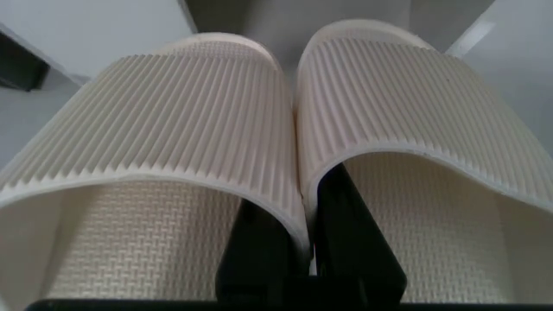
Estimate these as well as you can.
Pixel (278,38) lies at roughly 48 centimeters from the camera.
